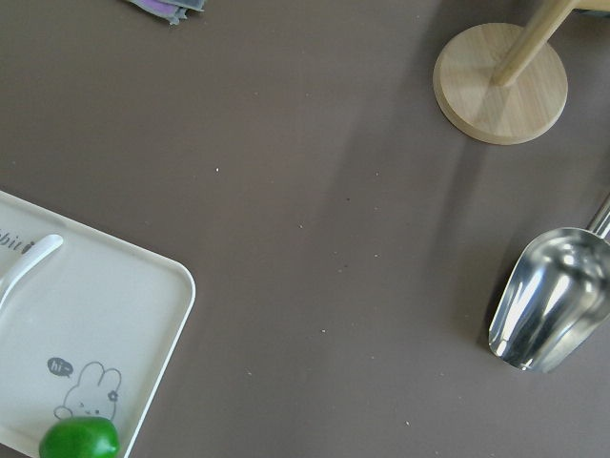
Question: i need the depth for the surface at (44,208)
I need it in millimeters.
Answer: about 485mm

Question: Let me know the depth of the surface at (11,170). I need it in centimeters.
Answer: about 49.8cm

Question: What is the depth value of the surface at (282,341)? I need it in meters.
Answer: about 0.450m

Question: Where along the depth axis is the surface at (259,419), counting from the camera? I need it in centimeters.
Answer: about 43.4cm

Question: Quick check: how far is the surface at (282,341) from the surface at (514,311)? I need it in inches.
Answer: about 9.1in

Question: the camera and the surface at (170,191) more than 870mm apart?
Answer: no

